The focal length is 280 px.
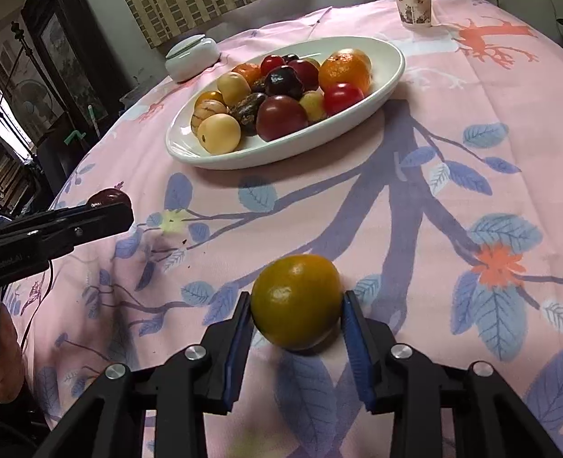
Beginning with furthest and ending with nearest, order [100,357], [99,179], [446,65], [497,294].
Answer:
[99,179], [446,65], [100,357], [497,294]

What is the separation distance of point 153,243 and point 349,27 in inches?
19.53

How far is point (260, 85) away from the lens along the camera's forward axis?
0.270 m

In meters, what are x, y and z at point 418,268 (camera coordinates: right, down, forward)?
(0.065, 0.019, 0.121)

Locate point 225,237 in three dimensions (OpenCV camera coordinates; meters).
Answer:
(-0.038, 0.006, 0.188)

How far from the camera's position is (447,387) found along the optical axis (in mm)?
59

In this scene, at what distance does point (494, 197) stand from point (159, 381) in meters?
0.177

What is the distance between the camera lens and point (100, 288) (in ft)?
0.688

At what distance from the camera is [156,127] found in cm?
40.9

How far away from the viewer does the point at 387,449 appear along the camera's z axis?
0.255 ft

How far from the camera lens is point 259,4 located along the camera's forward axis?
93.9 cm

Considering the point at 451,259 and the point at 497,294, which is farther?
the point at 451,259

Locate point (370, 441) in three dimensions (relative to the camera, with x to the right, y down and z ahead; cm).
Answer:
(3.4, 8.5, 8.3)

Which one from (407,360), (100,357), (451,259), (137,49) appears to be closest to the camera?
(407,360)

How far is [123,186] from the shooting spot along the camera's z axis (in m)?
0.321

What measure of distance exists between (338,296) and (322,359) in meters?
0.032

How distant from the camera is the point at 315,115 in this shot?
0.212 meters

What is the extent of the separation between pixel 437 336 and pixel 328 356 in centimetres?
4.9

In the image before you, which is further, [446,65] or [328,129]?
[446,65]

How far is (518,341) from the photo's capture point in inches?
3.00

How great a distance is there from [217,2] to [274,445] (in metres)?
1.327

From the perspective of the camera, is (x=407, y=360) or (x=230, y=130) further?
(x=230, y=130)

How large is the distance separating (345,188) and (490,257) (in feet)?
0.324
